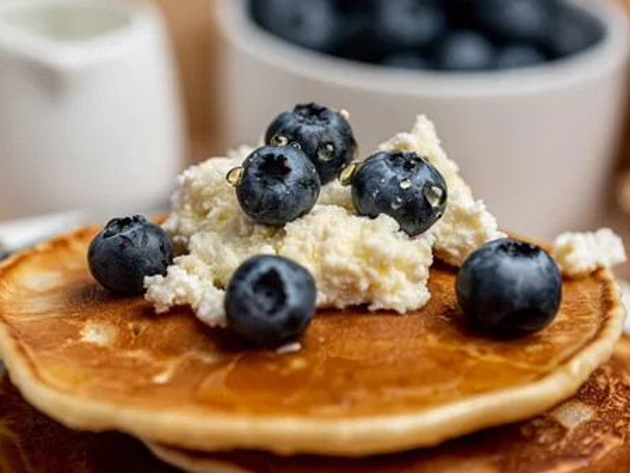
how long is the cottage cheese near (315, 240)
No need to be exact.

6 centimetres

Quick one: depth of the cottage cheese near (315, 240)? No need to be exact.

25 centimetres

